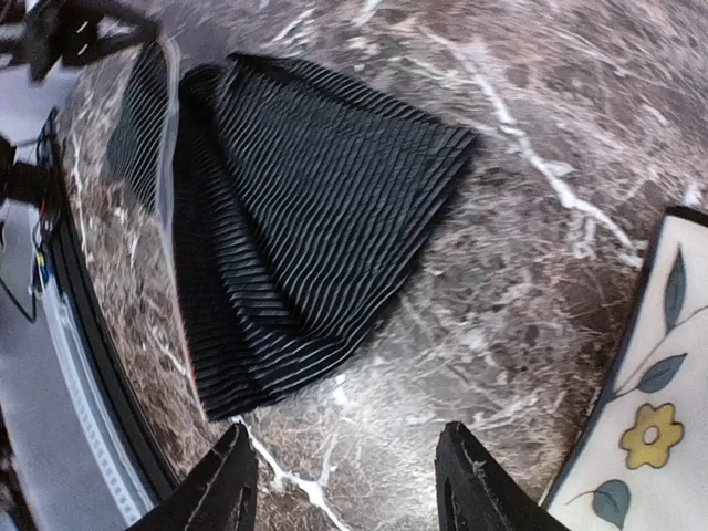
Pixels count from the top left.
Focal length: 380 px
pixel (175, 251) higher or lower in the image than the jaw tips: higher
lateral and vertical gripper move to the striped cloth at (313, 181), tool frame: 0.02 meters left, then 0.04 meters up
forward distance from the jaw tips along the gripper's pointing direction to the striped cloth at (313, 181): 0.16 meters
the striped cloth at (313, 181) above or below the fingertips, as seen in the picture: above
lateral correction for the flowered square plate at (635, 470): right
